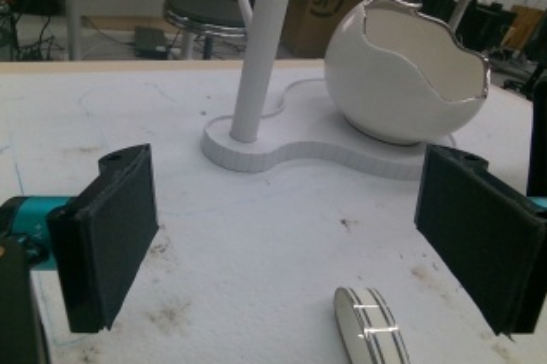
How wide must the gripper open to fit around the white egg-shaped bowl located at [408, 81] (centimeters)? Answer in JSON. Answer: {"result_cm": 12.3}
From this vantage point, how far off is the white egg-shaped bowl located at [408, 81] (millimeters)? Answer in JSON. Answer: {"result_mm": 264}
